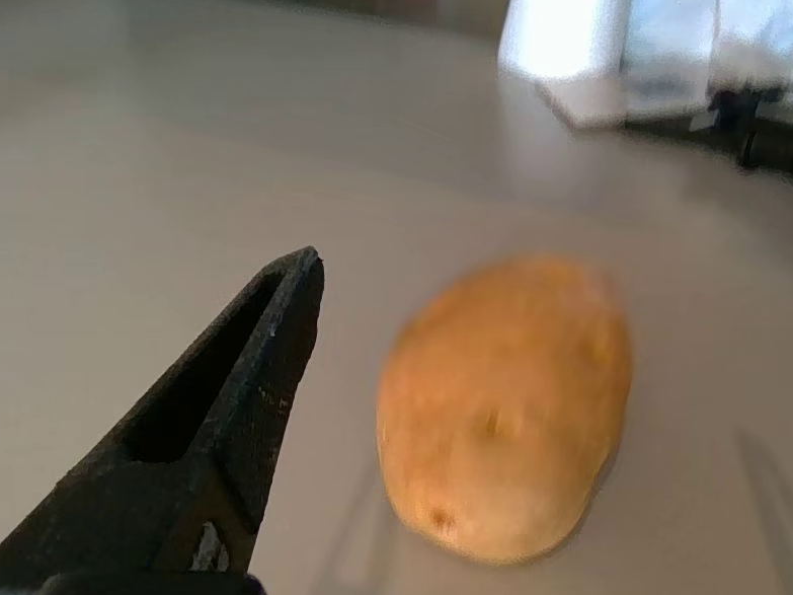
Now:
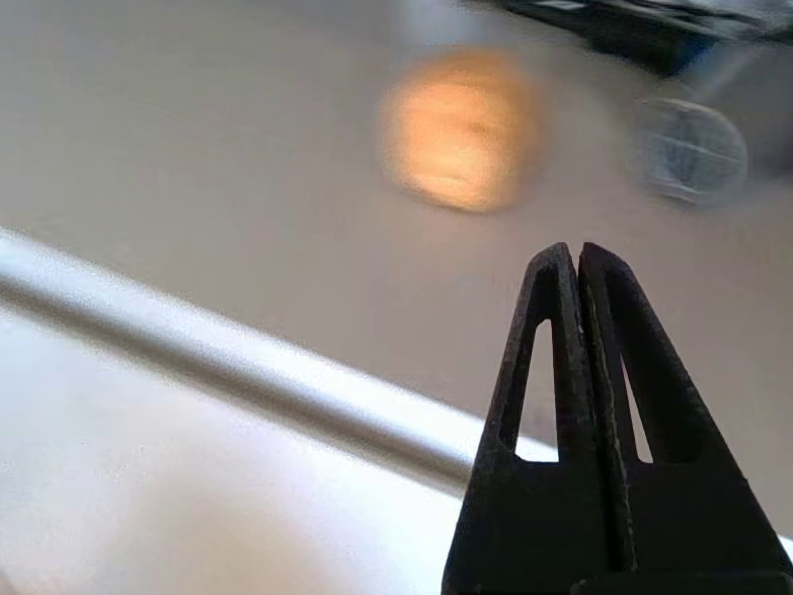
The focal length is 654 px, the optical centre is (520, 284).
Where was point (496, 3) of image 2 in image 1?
[617, 130]
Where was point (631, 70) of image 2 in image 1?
out of view
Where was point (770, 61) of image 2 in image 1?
out of view
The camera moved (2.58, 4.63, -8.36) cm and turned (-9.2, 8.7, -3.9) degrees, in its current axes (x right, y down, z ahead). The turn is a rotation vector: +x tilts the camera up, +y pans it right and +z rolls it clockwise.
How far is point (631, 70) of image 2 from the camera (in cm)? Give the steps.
In image 1: out of view, so can't triangulate
Depth ≈ 45.3 cm
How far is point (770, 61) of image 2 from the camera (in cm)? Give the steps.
In image 1: out of view, so can't triangulate
Depth ≈ 34.0 cm
